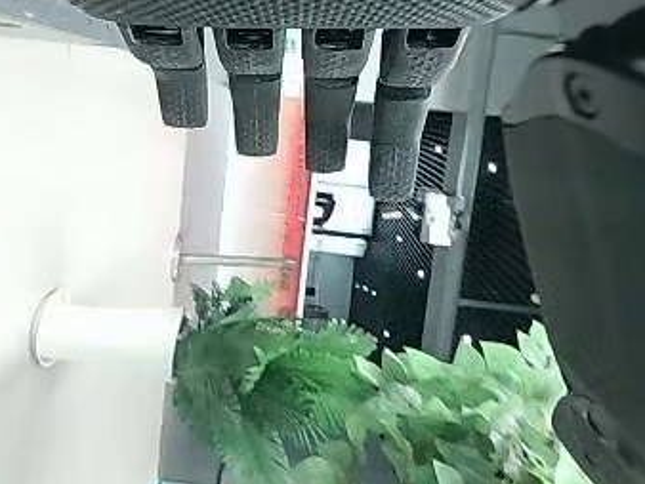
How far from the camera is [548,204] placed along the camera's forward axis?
7.8cm

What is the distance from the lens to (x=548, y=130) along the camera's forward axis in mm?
72

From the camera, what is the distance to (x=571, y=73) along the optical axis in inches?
2.64

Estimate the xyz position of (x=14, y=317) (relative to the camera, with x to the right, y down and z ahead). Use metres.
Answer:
(-0.874, 0.210, 1.601)

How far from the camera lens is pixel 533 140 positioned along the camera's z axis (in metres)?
0.075

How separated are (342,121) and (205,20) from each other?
76mm

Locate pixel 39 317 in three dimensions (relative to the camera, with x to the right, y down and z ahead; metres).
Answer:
(-0.877, 0.229, 1.752)

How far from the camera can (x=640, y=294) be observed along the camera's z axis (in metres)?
0.072

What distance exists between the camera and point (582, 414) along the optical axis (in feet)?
0.306

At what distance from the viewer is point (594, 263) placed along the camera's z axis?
0.249 feet

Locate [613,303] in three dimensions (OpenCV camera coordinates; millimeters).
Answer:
(36, 7, 76)

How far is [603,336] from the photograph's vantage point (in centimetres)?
8.0

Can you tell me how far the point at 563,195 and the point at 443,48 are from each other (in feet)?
0.177

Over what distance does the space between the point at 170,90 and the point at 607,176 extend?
0.110 m

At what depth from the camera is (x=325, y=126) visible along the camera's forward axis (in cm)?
16.5
